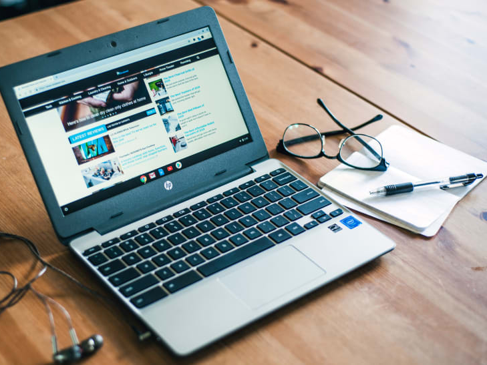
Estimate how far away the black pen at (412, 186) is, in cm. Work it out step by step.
Opposite edges: (370, 193), (482, 177)
Real size across the line of sight ≈ 20.2 cm
Size in pixels = √((482 - 370)² + (193 - 177)²) = 113 px
Focal length ≈ 520 px
Distance from the camera = focal length · real size / size in pixels = 520 · 20.2 / 113 = 93.0 cm
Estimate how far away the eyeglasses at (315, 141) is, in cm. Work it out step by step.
Opposite edges: (277, 143), (388, 164)
Real size across the line of sight ≈ 22.0 cm
Size in pixels = √((388 - 277)² + (164 - 143)²) = 113 px
Distance from the camera = focal length · real size / size in pixels = 520 · 22.0 / 113 = 101.2 cm
